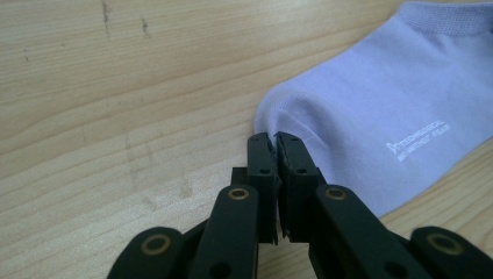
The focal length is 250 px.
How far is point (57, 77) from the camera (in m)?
0.130
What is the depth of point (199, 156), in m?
0.119
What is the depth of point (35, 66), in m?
0.132
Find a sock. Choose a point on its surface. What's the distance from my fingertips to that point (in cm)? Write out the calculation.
Where the fingertips would meet: pixel (268, 156), depth ~ 11.4 cm
Sock: pixel (387, 109), depth ~ 11.9 cm
Forward = object depth - fingertip depth = 11.9 - 11.4 = 0.5 cm
Right of the fingertips ~ 5.7 cm
Down from the fingertips ~ -2.2 cm
Distance = sqrt(forward**2 + right**2 + down**2) = sqrt(0.5**2 + 5.7**2 + (-2.2)**2) = 6.1 cm
